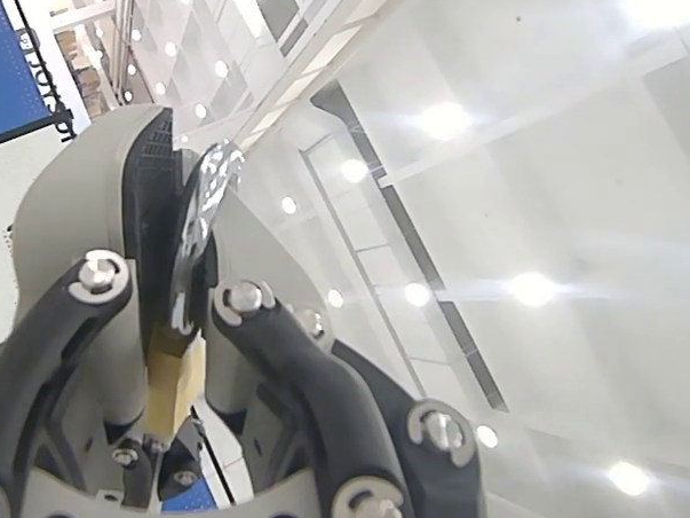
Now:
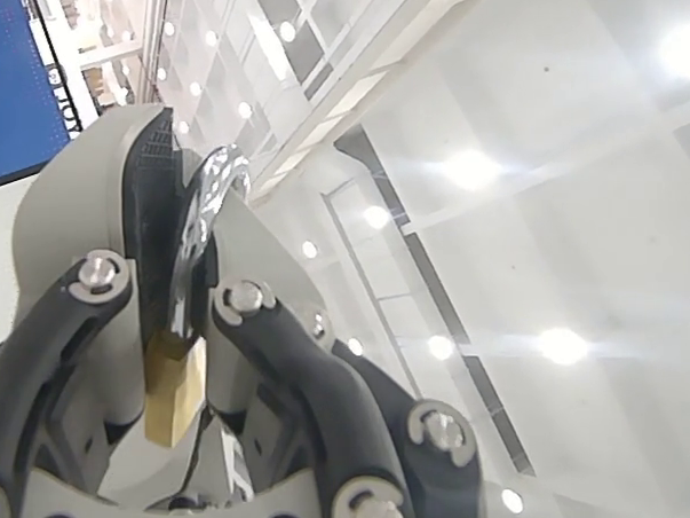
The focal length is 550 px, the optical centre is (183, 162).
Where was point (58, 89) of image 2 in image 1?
[30, 54]
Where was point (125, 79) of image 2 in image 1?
[99, 41]
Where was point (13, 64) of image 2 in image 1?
out of view
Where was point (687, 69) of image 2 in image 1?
[655, 14]
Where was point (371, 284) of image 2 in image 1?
[349, 237]
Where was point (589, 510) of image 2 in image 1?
[560, 442]
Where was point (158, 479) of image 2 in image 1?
hidden
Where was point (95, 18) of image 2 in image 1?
out of view
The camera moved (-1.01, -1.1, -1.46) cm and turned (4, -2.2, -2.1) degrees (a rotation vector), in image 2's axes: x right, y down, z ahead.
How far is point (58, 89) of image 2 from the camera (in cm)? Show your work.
Match in image 1: (30, 54)
Lens distortion: small
Without the rotation = (30, 54) rotated by (-4, 2.2, 2.1) degrees = (57, 89)
Disparity in x = 57 - 58 = -1 px, too small to triangulate
Estimated depth: about 357.5 cm
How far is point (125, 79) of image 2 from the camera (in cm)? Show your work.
Match in image 1: (99, 41)
Lens distortion: small
Without the rotation = (99, 41) rotated by (-4, 2.2, 2.1) degrees = (125, 79)
Disparity in x = 125 - 125 = 0 px, too small to triangulate
Estimated depth: about 669.2 cm
